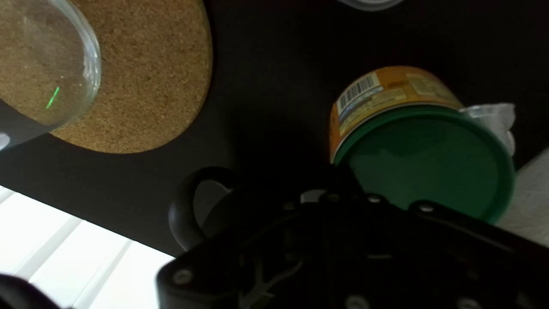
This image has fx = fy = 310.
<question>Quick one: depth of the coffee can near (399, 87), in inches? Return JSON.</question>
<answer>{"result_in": 6.7}</answer>
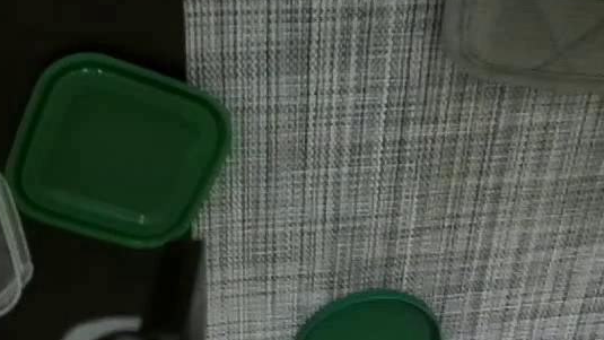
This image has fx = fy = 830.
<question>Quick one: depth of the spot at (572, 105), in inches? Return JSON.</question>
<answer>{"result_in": 16.4}</answer>
